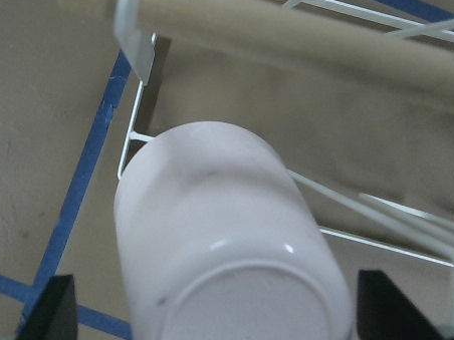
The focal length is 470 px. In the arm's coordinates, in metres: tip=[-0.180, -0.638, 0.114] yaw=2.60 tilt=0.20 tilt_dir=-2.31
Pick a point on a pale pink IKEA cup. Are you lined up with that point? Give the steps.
Pale pink IKEA cup: at (231, 271)
Spot straight below the gripper: (213, 283)
Error right in the picture ≈ 0.000 m
Error up in the picture ≈ 0.016 m
Picture right, in the arm's axes = (cos(yaw), sin(yaw)) = (cos(2.60), sin(2.60)) = (-0.857, 0.516)
Picture up, in the arm's axes = (-sin(yaw), cos(yaw)) = (-0.516, -0.857)
Move = error right * picture right + error up * picture up = 0.000 * (-0.857, 0.516) + 0.016 * (-0.516, -0.857) = (-0.008, -0.014) m
New position = tip + move = (-0.180, -0.638) + (-0.008, -0.014) = (-0.188, -0.652) m
Distance to move = sqrt((-0.008)^2 + (-0.014)^2) = 0.016 m
Lined up (within 0.02 m)? 0.016 < 0.02, so yes
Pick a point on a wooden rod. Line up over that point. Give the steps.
Wooden rod: at (191, 12)
Spot straight below the gripper: (213, 283)
Error right in the picture ≈ -0.009 m
Error up in the picture ≈ 0.075 m
Picture right, in the arm's axes = (cos(yaw), sin(yaw)) = (cos(2.60), sin(2.60)) = (-0.857, 0.516)
Picture up, in the arm's axes = (-sin(yaw), cos(yaw)) = (-0.516, -0.857)
Move = error right * picture right + error up * picture up = -0.009 * (-0.857, 0.516) + 0.075 * (-0.516, -0.857) = (-0.031, -0.069) m
New position = tip + move = (-0.180, -0.638) + (-0.031, -0.069) = (-0.211, -0.707) m
Distance to move = sqrt((-0.031)^2 + (-0.069)^2) = 0.076 m
Lined up already (within 0.02 m)? 0.076 >= 0.02, so no
